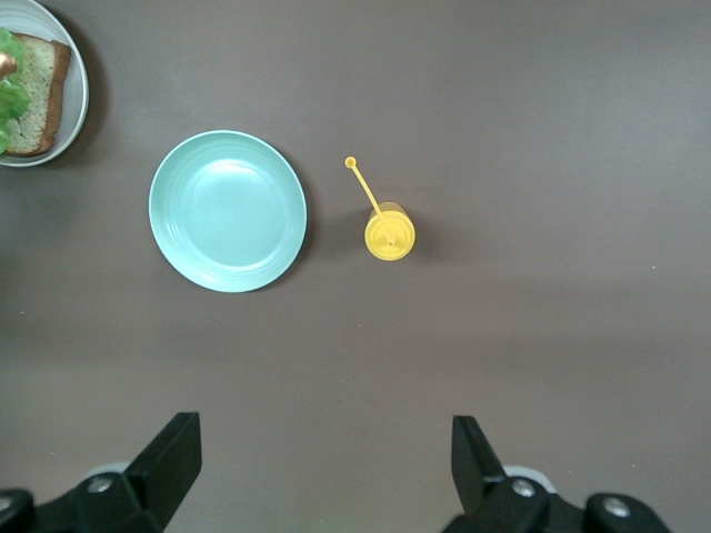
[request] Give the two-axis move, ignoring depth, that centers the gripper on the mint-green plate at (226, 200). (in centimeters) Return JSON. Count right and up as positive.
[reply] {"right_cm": -15.4, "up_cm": 10.1}
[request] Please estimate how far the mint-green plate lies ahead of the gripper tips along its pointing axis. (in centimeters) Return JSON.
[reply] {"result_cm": 39.9}
